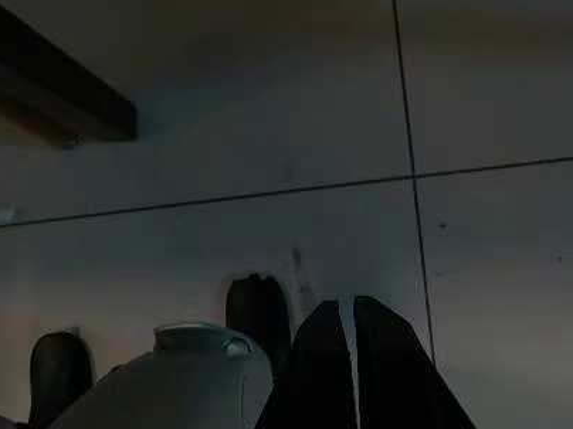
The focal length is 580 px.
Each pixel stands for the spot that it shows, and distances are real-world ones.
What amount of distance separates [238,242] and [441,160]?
0.247 metres

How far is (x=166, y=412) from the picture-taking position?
0.193m

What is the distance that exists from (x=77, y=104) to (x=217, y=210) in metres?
0.195

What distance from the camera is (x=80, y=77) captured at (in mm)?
542

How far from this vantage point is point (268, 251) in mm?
650

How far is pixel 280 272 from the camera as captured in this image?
2.123 ft

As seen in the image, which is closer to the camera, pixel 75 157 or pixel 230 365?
pixel 230 365

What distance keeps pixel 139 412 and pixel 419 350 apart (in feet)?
0.439

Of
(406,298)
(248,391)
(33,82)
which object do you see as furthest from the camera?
(406,298)

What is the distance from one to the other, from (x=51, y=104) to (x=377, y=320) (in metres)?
0.498

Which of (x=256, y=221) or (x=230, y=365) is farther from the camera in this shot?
(x=256, y=221)

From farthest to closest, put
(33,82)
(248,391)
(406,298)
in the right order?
(406,298), (33,82), (248,391)

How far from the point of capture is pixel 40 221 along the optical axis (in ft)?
2.230

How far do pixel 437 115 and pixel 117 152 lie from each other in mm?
372

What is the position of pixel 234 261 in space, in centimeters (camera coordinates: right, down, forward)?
(-5.9, 5.4, 65.3)

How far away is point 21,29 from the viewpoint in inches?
17.68

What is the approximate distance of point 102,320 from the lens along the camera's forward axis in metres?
0.664

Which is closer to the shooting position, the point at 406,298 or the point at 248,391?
the point at 248,391

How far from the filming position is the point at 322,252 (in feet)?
2.112

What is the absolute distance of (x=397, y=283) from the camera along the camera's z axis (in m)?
0.632

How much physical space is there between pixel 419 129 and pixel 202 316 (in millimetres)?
326

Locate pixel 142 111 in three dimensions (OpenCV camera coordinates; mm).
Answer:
(-169, -121, 677)

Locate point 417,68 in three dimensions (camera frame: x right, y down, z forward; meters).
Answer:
(0.149, -0.165, 0.654)
